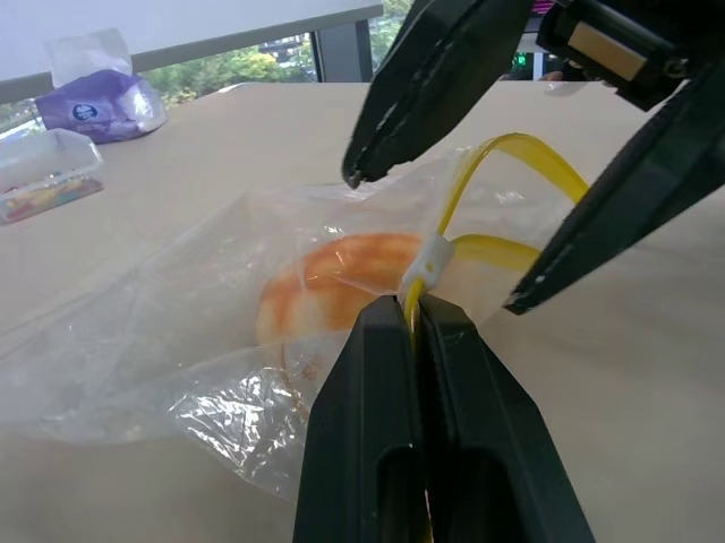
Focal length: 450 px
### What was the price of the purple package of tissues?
The photo cannot show that.

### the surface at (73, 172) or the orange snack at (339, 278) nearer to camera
Looks like the orange snack at (339, 278).

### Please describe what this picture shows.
Black gripper jaws hold a yellow tie beside a clear plastic bag containing a rounded orange and cream item on a pale table, with a purple tissue pack and a clear container in the background near a window.

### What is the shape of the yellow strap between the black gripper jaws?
A curved loop.

